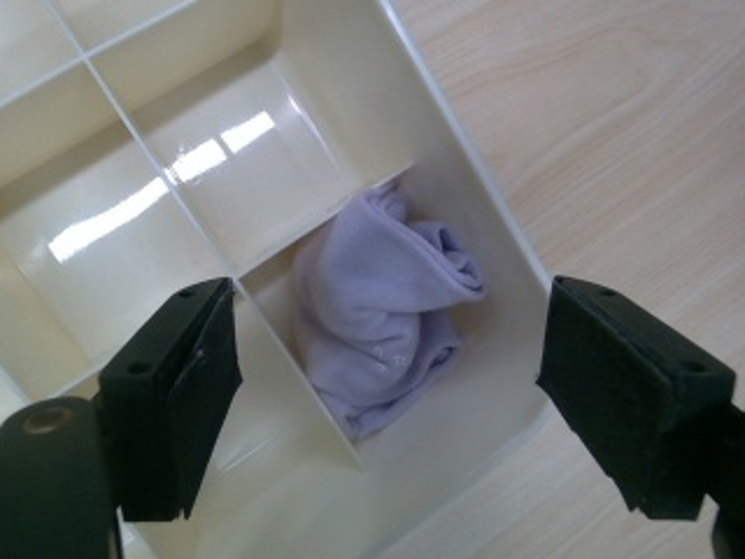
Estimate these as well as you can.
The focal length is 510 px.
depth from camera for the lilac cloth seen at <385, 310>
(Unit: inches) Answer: 5.5 inches
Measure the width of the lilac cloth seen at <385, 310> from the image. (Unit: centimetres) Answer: 5.9 centimetres
